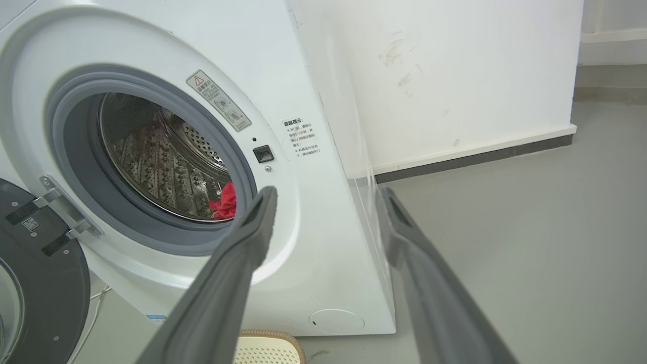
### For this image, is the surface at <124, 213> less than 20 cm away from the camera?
no

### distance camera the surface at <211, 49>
24.9 cm

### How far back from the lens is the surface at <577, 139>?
83.6 cm

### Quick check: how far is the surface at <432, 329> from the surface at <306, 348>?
62.4 cm

